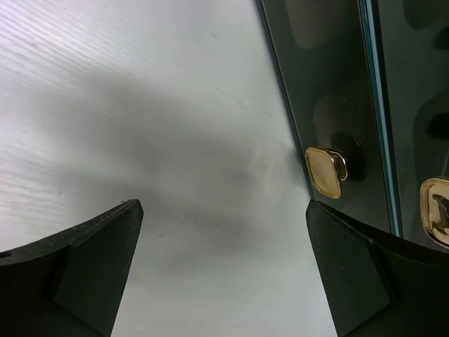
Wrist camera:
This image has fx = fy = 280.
> After mirroring the image left-to-right, on which side of the gripper, left or right, would the knob at column 324, row 172 sit?
left
> Does dragging the drawer box at column 330, row 84 leftward take it away from the middle of the image?
no
> Going by the picture, should the knob at column 324, row 172 be shifted right or left to make it less off-centre?
left
